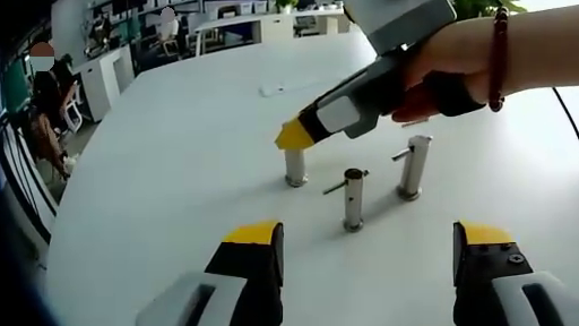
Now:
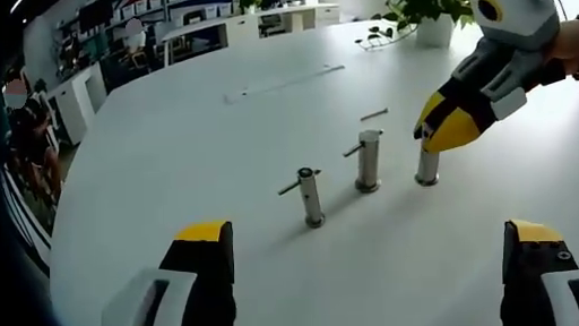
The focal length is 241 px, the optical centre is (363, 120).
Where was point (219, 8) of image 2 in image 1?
[255, 5]
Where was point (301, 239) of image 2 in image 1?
[338, 242]
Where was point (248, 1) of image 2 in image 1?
[284, 1]
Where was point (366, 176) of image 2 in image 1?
[410, 182]
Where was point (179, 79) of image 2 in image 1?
[210, 70]
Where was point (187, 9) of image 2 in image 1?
[222, 3]
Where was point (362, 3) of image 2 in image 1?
hidden
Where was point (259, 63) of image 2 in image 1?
[296, 61]
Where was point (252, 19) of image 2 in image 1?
[287, 19]
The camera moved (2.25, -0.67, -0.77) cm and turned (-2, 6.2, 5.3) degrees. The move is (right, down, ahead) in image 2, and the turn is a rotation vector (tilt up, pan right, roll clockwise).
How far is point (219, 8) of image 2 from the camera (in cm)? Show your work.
Same point in image 1: (255, 5)
Lens distortion: too large to triangulate
Depth ≈ 381.8 cm
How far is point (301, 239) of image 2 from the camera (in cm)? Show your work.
Same point in image 1: (338, 242)
Lens distortion: too large to triangulate
Depth ≈ 18.9 cm
